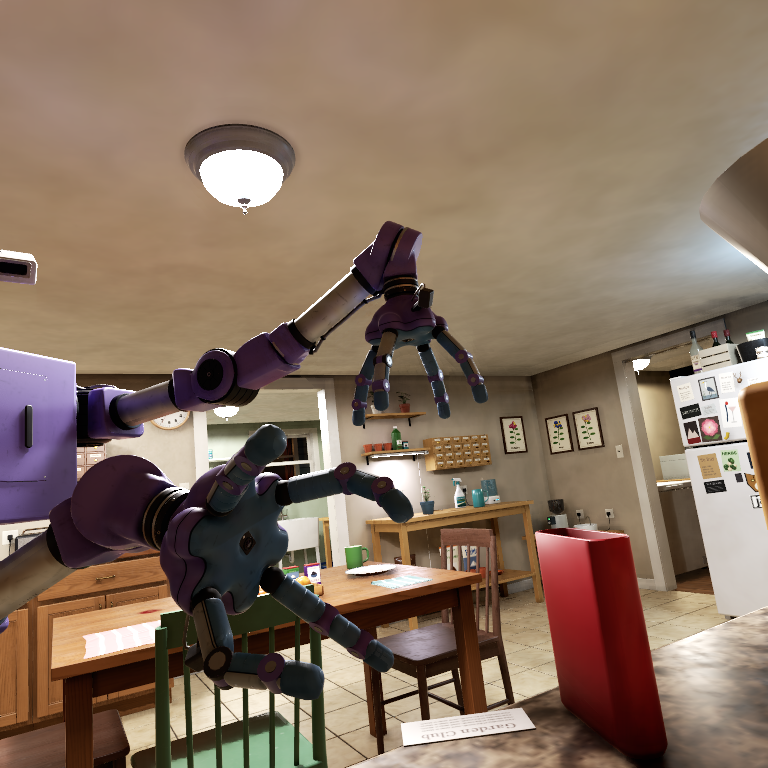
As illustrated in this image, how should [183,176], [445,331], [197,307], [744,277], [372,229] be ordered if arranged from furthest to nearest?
[744,277], [197,307], [372,229], [183,176], [445,331]

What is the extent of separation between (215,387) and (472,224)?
161.3 cm

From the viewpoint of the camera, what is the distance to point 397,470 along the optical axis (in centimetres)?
503.4

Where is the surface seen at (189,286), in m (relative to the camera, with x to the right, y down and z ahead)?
(-0.909, -0.456, 2.635)

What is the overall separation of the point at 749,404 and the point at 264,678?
1.110 ft

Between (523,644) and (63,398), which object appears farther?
(523,644)

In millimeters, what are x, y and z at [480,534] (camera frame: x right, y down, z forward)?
(429, 668, 2504)

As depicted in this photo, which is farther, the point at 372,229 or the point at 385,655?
the point at 372,229

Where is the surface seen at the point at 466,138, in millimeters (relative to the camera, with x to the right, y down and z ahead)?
(254, -756, 1736)

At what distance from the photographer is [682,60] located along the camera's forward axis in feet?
4.923

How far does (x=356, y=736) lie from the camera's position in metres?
2.600

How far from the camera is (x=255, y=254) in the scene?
7.795 feet

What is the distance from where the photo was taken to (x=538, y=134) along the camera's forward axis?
1.757 meters

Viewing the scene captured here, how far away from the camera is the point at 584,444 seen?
17.932 feet

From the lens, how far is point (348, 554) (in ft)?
8.450

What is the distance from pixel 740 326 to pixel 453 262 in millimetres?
2796

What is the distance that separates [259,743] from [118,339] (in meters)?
2.461

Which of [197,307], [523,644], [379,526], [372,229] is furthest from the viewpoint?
[379,526]

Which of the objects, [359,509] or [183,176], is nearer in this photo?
[183,176]

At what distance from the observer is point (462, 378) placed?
5627mm

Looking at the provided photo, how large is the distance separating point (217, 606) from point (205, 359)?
2.196ft

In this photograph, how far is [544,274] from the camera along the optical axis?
3.011 m

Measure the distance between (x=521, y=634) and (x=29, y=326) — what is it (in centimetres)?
362.1
